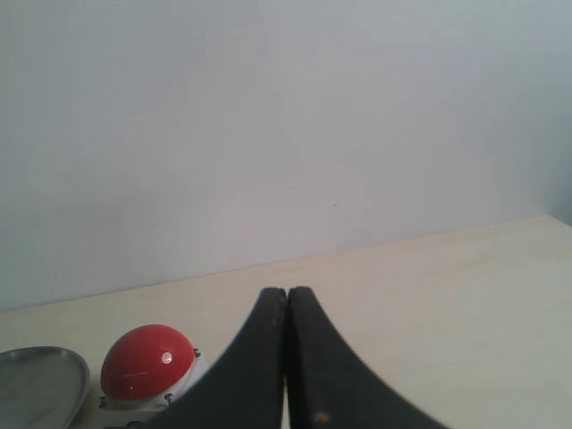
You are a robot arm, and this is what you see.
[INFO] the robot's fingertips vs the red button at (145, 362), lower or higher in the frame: Higher.
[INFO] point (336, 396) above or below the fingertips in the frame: Below.
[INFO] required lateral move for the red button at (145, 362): Left.
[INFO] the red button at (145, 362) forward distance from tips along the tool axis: 9 inches.
